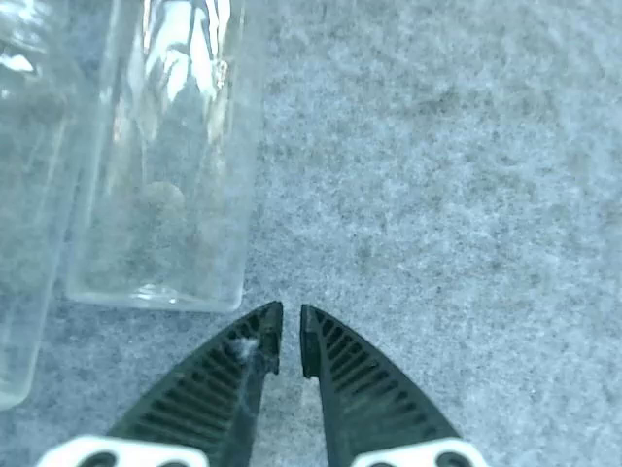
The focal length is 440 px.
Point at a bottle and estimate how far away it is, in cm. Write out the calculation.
Position in the image: (160, 235)
Edges: (96, 143), (254, 161)
Size in pixels = sqrt((254 - 96)**2 + (161 - 143)**2) = 159 px
Physical size ~ 4.8 cm
Distance = focal length * physical size / size in pixels = 440 * 4.8 / 159 = 13.3 cm
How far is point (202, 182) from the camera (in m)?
0.14
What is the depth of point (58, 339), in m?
0.13
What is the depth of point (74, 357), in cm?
12.6
